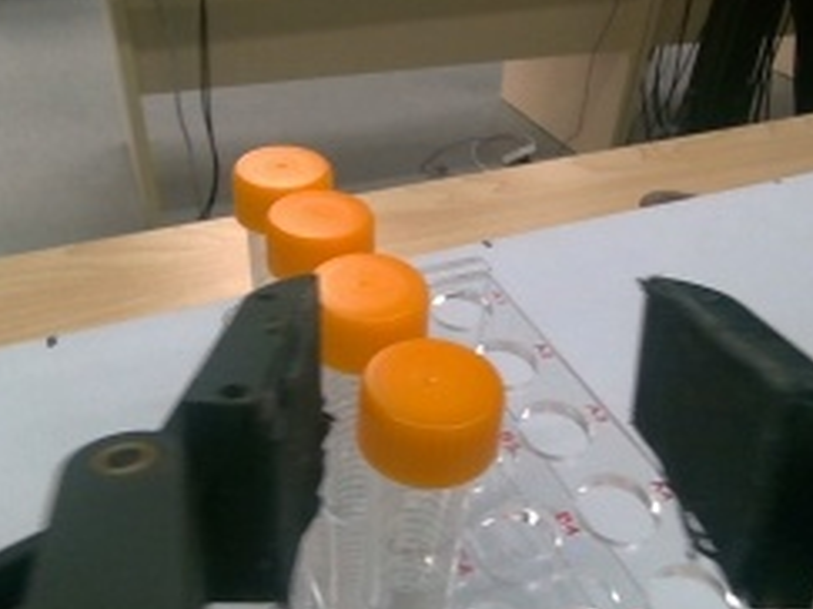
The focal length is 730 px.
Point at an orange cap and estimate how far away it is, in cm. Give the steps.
Position in the image: (429, 393)
Edges: (431, 339), (431, 486)
Span in the image = 486 − 339 = 147 px
Real span ≈ 2.2 cm
Depth = focal length × real span / span in the image = 730 × 2.2 / 147 = 10.9 cm
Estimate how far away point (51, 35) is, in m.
2.658
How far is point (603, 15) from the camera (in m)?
1.612
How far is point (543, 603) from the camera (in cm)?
13.4
